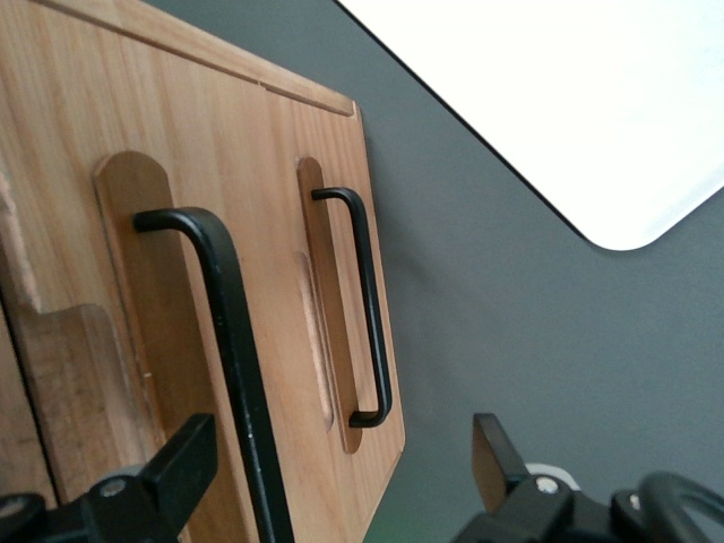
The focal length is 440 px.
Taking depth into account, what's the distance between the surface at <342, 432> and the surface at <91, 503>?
The distance of the surface at <342, 432> from the surface at <91, 503> is about 22.2 cm.
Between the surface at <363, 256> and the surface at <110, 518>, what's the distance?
Going straight from the surface at <363, 256> to the surface at <110, 518> covers 21.5 cm.
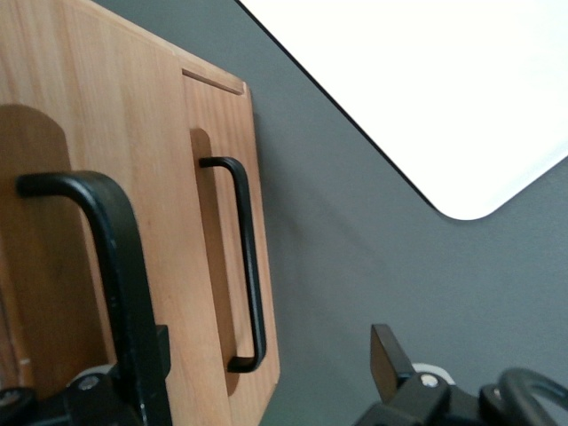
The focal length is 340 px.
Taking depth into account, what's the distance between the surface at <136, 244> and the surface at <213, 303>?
The distance of the surface at <136, 244> from the surface at <213, 303> is about 15.1 cm.
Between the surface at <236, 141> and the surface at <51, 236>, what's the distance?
Going straight from the surface at <236, 141> to the surface at <51, 236> covers 21.2 cm.
